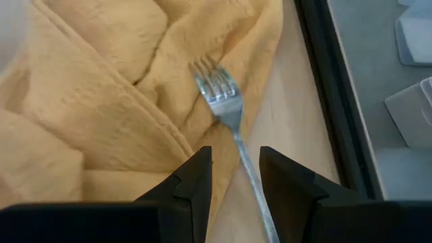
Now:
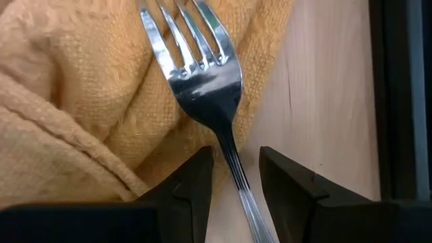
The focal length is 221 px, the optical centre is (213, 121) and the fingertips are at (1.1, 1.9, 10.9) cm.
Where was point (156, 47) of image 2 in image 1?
[201, 89]
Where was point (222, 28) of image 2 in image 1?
[233, 80]
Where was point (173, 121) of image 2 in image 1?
[208, 124]
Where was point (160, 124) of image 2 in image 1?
[201, 126]
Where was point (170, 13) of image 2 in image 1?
[207, 74]
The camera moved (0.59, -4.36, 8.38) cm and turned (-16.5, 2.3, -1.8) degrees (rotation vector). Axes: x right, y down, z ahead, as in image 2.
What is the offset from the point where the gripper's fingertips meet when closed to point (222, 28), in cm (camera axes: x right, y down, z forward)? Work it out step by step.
Same point in image 1: (233, 80)
Lens distortion: small, but there's too little parallax to triangulate reliably
Depth ≈ 9.3 cm
Right of the camera = (x - centre x) × depth / focal length = (222 - 213) × 9.3 / 221 = 0.4 cm
Down from the camera = (y - centre y) × depth / focal length = (28 - 121) × 9.3 / 221 = -3.9 cm
From the fingertips = (right, down, depth) - fingertips = (0.4, -3.9, 9.3) - (1.1, 1.9, 10.9) = (-0.7, -5.8, -1.6) cm
Would closing now pinch that exact spot? no
